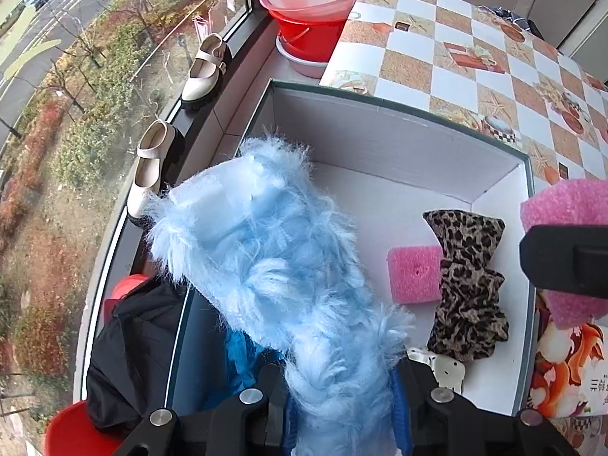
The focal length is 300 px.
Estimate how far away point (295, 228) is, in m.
0.09
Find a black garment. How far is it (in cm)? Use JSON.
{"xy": [131, 352], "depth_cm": 34.4}
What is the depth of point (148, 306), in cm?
39.0
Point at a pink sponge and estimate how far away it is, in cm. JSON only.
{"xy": [414, 267], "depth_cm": 24.0}
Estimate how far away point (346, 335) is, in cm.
9.0
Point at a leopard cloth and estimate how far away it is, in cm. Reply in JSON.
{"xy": [471, 321], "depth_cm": 17.5}
